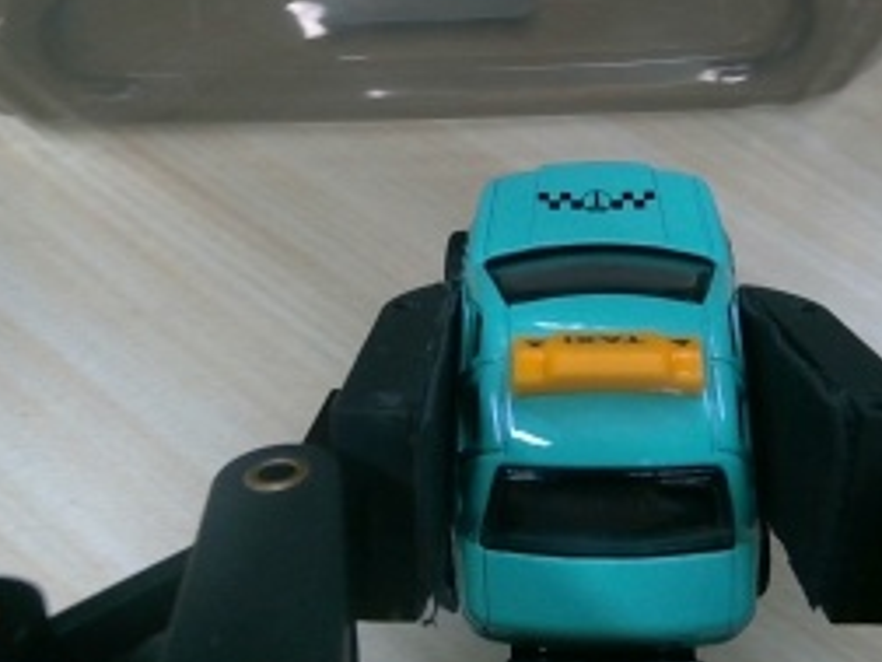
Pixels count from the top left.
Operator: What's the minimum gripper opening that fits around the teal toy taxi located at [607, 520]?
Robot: For the teal toy taxi located at [607, 520], the width is 2.9 cm.
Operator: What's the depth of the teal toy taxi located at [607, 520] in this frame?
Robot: The range from the camera to the teal toy taxi located at [607, 520] is 7.6 cm.
